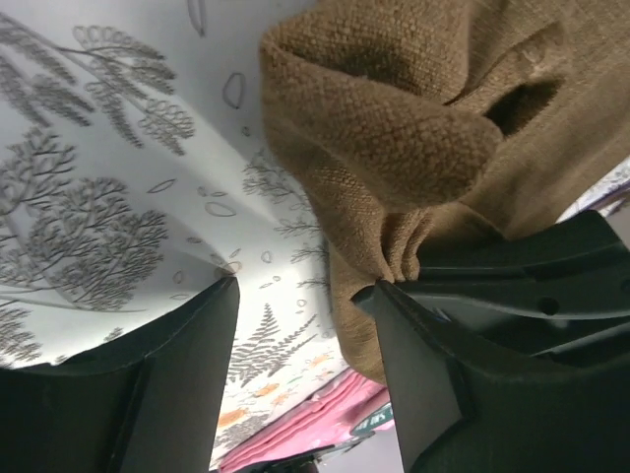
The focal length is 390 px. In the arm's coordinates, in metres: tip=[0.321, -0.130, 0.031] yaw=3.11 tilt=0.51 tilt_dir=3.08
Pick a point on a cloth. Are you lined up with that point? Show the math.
Cloth: at (443, 125)
Where the gripper would land: (286, 260)
Gap right in the picture ≈ 0.015 m
Gap up in the picture ≈ 0.084 m
Picture right, in the arm's axes = (cos(yaw), sin(yaw)) = (cos(3.11), sin(3.11)) = (-1.000, 0.032)
Picture up, in the arm's axes = (-sin(yaw), cos(yaw)) = (-0.032, -1.000)
Move = gap right * picture right + gap up * picture up = 0.015 * (-1.000, 0.032) + 0.084 * (-0.032, -1.000) = (-0.018, -0.084) m
Target = tip + move = (0.321, -0.130) + (-0.018, -0.084) = (0.303, -0.214) m
Distance to move = sqrt((-0.018)^2 + (-0.084)^2) = 0.086 m
Lined up (within 0.02 m)? 0.086 >= 0.02, so no
